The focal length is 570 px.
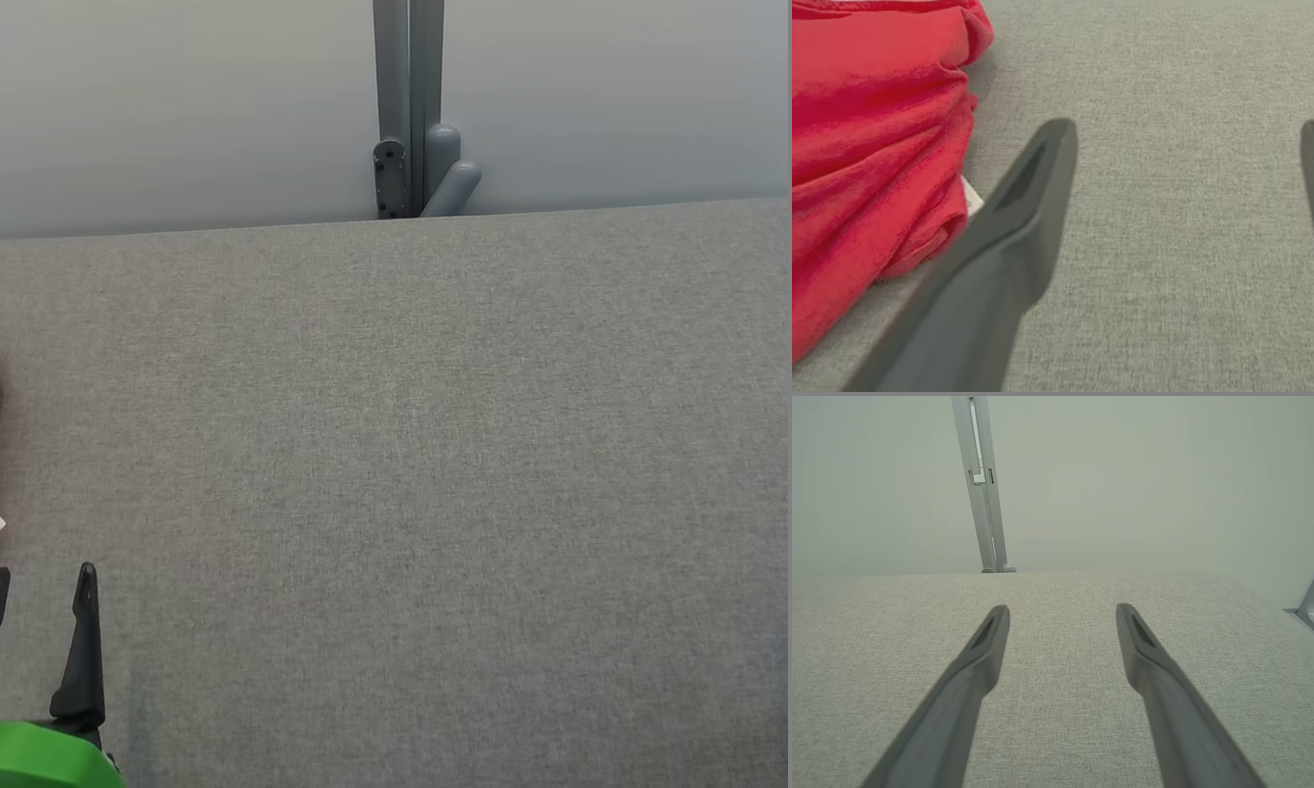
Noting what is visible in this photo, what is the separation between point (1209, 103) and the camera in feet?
0.98

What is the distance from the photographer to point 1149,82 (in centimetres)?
31.8

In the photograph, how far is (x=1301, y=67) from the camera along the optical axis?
12.51 inches

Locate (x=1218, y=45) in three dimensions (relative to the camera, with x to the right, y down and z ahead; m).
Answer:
(0.106, -0.096, 0.345)

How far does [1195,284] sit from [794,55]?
182 mm

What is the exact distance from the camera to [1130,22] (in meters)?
0.38

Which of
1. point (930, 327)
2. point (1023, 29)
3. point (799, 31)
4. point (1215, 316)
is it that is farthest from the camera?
point (1023, 29)

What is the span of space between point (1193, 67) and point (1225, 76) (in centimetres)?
2.1

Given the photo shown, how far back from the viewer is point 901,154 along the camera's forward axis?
0.23 m

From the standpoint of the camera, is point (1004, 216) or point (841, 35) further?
point (841, 35)

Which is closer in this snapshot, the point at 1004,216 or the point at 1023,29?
the point at 1004,216

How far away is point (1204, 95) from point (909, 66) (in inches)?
6.07

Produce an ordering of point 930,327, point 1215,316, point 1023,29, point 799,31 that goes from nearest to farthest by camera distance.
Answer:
point 930,327 → point 1215,316 → point 799,31 → point 1023,29

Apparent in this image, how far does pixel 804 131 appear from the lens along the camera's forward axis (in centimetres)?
22.9

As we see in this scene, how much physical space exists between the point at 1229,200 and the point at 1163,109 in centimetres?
7.4

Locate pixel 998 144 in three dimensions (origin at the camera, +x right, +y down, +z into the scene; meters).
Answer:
(-0.026, -0.026, 0.290)

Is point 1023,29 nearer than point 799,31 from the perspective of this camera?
No

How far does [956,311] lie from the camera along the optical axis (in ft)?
0.25

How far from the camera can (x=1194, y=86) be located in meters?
0.31

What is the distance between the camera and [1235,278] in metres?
0.22

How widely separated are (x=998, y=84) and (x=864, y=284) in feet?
0.48

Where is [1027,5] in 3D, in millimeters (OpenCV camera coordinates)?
(-19, -141, 415)
